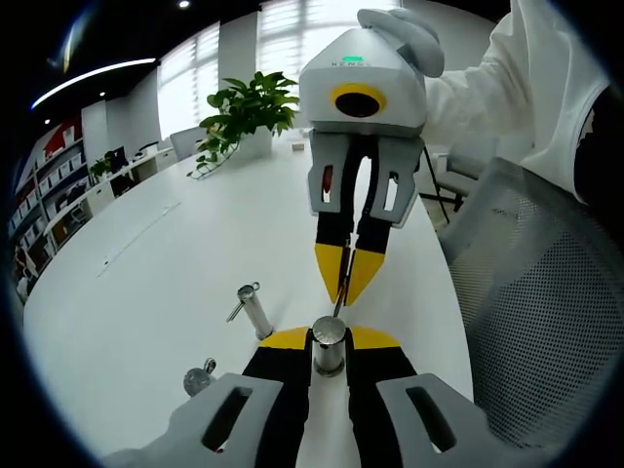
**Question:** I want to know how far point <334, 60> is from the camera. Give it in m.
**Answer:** Maybe 0.069m.

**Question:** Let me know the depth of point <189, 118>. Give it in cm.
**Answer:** Close to 238.2cm.

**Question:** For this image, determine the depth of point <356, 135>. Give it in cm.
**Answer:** Close to 13.2cm.

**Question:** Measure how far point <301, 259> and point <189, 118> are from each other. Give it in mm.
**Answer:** Estimated: 3615mm.

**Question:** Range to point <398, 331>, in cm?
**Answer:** 17.2cm or so.

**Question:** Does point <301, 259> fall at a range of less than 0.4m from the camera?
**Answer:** yes

